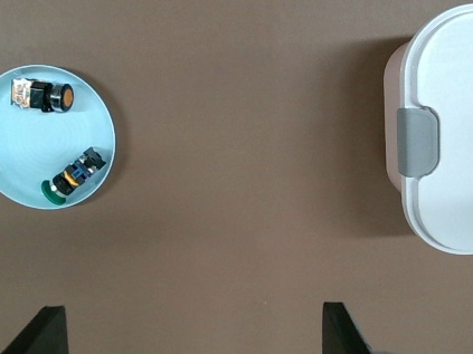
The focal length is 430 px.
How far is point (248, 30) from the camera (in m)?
0.533
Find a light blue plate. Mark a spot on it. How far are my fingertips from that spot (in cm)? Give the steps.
Where the fingertips would meet: pixel (197, 312), depth ≈ 16.4 cm
Light blue plate: pixel (24, 146), depth ≈ 56.4 cm
Forward = object depth - fingertip depth = 56.4 - 16.4 = 40.0 cm
Right of the fingertips ≈ -25.2 cm
Down from the fingertips ≈ -6.5 cm
Total distance = sqrt(forward^2 + right^2 + down^2) = sqrt(40.0^2 + (-25.2)^2 + (-6.5)^2) = 47.7 cm
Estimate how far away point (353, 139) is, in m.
0.554
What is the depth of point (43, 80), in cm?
54.4
